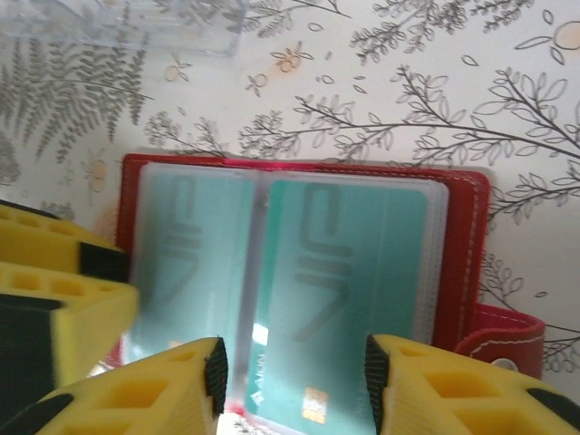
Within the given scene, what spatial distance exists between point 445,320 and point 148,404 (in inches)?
3.45

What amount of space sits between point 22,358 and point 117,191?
0.324 feet

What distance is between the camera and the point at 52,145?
21.1cm

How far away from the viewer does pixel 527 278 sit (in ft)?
0.35

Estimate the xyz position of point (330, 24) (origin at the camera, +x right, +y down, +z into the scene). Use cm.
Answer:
(1.5, -7.7, 13.9)

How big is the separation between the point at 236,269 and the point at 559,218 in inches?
4.29

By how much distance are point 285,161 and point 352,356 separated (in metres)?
0.08

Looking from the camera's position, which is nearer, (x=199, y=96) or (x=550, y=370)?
(x=550, y=370)

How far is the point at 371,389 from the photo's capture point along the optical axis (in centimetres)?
8.9

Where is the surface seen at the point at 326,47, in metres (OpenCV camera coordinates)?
(0.013, -0.067, 0.139)

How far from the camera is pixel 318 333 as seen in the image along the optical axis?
0.12 metres

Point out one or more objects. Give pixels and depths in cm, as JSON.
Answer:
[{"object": "red closing strap", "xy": [497, 335], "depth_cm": 9.8}]

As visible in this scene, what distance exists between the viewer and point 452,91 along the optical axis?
0.12 metres

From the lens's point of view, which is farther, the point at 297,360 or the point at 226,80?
the point at 226,80

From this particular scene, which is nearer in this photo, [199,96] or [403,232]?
[403,232]

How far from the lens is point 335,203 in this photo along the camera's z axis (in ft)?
0.40

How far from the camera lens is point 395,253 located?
11.3 centimetres

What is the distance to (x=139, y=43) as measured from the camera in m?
0.18
